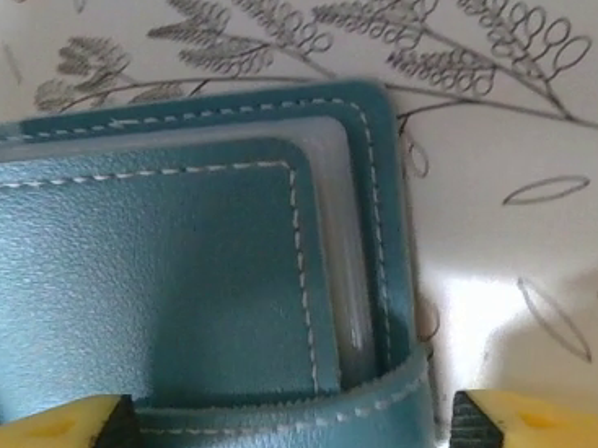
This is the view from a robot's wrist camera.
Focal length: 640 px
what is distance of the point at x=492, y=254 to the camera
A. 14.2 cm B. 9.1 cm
B
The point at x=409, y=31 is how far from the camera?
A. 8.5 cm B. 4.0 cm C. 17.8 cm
A
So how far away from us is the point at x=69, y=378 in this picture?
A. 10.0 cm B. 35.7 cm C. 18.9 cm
A
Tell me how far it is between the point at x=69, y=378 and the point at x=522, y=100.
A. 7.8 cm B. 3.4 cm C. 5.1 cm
A
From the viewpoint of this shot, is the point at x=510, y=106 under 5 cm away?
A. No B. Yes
A
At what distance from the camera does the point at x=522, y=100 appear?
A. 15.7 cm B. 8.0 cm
B
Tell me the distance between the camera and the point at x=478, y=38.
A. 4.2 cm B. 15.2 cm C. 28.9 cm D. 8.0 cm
D
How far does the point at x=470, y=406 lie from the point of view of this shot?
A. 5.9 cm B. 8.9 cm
B
